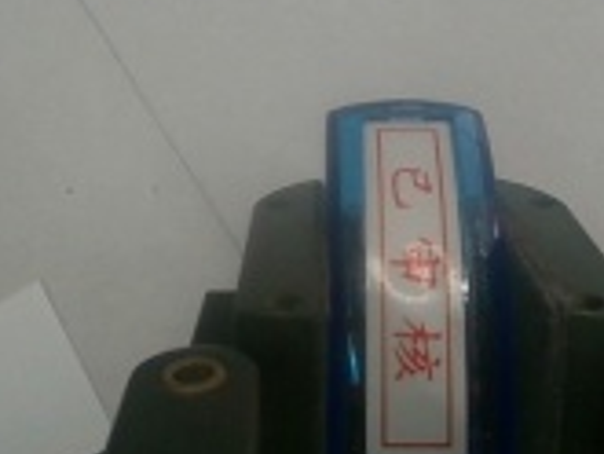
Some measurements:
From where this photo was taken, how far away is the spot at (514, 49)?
Approximately 17.1 cm
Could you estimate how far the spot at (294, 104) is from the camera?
Approximately 17.0 cm
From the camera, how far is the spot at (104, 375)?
Approximately 15.2 cm
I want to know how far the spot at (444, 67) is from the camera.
Approximately 17.1 cm
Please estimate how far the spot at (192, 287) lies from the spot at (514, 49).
Approximately 8.6 cm
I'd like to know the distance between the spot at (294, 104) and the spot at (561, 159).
Approximately 5.7 cm
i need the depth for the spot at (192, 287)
Approximately 15.7 cm
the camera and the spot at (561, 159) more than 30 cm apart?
No
